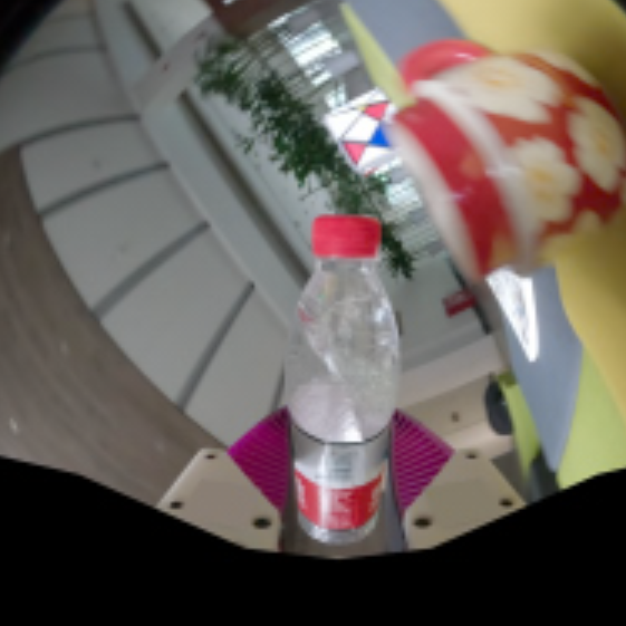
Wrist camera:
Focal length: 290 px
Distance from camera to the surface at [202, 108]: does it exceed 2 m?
Yes

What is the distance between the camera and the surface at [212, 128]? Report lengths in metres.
5.16

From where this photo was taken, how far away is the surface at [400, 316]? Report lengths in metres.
6.01

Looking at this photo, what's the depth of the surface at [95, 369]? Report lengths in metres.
1.88

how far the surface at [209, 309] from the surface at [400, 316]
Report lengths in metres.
3.97

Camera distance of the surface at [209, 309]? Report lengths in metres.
3.62

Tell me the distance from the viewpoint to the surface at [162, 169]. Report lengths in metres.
3.55

